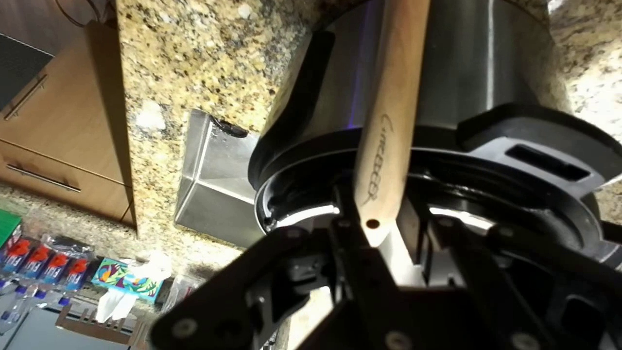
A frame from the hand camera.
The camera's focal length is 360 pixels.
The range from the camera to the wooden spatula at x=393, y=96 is 14.0 centimeters.
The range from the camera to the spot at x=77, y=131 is 116.8 centimeters.
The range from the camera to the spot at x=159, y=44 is 41.3 centimeters.
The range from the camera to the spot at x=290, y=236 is 11.8 centimeters.
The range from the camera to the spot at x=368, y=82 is 21.9 centimeters.
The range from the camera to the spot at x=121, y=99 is 128.1 centimeters.
